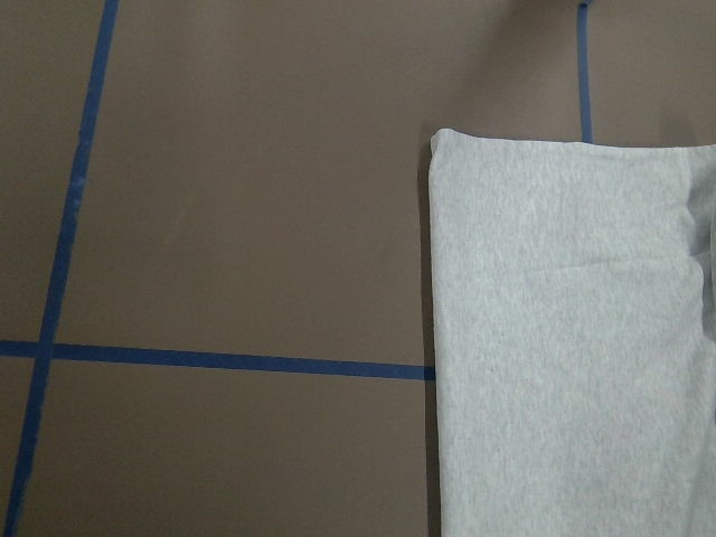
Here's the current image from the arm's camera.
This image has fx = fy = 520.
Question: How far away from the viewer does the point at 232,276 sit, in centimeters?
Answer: 36.5 cm

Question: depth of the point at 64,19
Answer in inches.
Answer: 15.1 in

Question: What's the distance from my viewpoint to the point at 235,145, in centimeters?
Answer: 38.6 cm

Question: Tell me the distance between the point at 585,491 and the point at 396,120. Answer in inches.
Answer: 12.4 in

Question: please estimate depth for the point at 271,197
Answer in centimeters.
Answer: 38.2 cm

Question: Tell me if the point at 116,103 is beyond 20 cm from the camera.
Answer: yes

